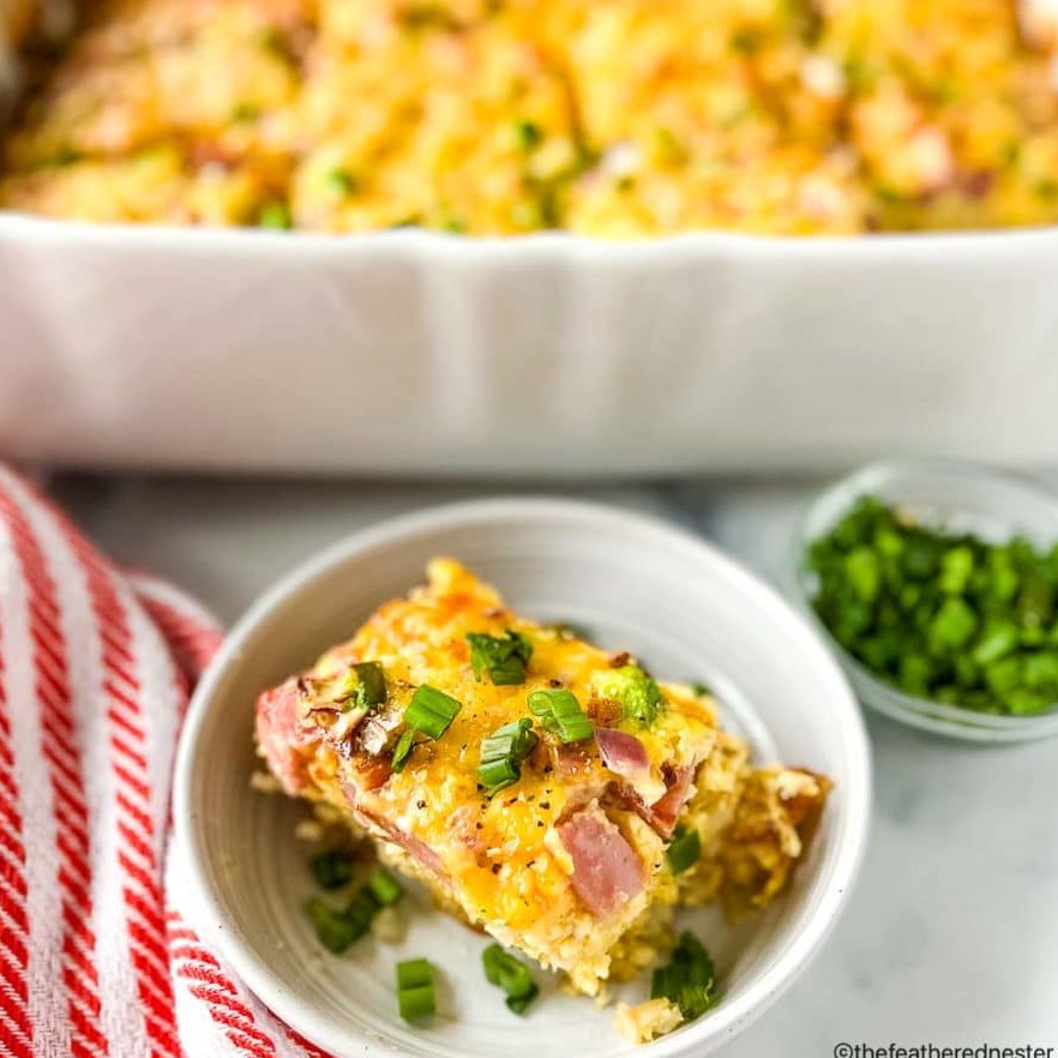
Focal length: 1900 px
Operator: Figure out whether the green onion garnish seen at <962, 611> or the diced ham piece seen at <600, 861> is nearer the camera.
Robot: The diced ham piece.
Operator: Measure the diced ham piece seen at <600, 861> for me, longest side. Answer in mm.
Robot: 21 mm.
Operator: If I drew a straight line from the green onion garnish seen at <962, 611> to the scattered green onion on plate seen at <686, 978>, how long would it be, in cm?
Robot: 11.8 cm.
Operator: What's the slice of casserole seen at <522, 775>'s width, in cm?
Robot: 6.2 cm.
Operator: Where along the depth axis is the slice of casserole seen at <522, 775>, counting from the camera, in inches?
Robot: 15.2 in.
